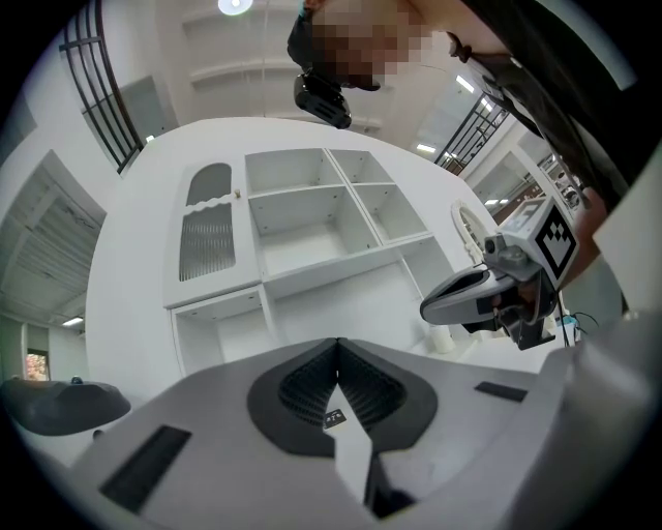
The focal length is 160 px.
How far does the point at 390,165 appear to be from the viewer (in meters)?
1.23

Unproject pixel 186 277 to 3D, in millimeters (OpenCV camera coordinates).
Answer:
(-408, 41, 343)

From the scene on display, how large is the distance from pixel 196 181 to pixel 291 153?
18.18 inches

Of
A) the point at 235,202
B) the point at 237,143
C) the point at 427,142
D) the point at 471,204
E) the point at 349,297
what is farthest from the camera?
the point at 427,142

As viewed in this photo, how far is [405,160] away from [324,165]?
1.16 meters

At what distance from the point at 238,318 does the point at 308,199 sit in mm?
566

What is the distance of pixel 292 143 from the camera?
42.57 inches

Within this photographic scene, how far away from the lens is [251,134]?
1070mm

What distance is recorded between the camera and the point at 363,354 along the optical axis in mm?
83

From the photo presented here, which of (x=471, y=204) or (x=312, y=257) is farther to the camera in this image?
(x=471, y=204)

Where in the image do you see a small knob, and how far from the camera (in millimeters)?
(237, 192), 458 millimeters

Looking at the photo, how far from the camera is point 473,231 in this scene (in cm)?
118.9

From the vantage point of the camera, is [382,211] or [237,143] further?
[237,143]

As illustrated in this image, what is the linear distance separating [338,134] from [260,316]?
173.5 centimetres

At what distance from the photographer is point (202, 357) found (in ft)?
1.17

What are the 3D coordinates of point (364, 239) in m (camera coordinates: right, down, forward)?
(0.127, -0.093, 0.600)

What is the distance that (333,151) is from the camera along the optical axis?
0.73 metres

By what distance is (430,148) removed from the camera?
4.28m
